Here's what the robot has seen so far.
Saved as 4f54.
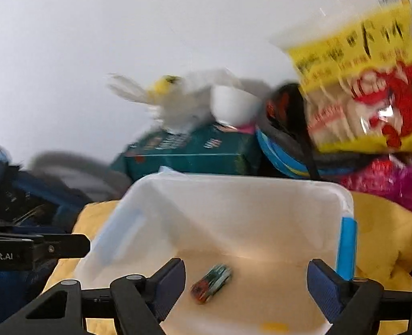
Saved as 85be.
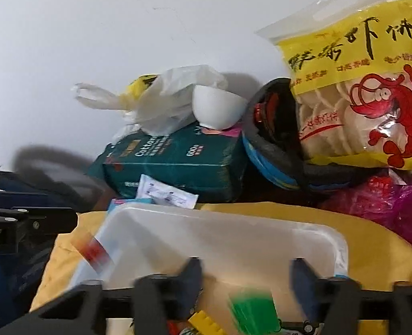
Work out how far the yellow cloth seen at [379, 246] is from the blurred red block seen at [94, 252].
33 centimeters
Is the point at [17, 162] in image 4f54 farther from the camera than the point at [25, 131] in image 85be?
yes
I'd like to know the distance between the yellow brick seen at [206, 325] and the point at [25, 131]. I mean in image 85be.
94 centimeters
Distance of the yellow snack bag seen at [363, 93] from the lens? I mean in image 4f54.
39 centimeters
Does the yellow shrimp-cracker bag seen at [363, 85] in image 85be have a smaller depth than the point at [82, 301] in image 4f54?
no
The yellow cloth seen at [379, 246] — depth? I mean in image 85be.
29 centimeters
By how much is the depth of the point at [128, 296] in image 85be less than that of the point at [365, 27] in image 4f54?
33 centimeters
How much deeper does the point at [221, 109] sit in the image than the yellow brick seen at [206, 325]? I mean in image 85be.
16 centimeters
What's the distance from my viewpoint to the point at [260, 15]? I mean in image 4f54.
53 centimeters
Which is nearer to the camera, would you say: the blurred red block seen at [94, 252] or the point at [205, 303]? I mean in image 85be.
the blurred red block seen at [94, 252]
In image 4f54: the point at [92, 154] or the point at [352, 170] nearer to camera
the point at [352, 170]
